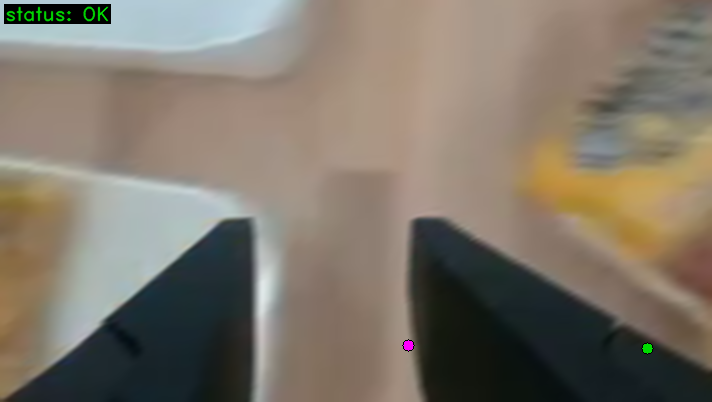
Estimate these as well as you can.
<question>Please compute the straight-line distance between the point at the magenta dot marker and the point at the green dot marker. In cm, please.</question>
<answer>roughly 26.8 cm</answer>
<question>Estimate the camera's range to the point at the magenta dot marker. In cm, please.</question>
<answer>roughly 34.0 cm</answer>
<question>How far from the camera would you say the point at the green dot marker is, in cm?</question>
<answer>roughly 7.5 cm</answer>
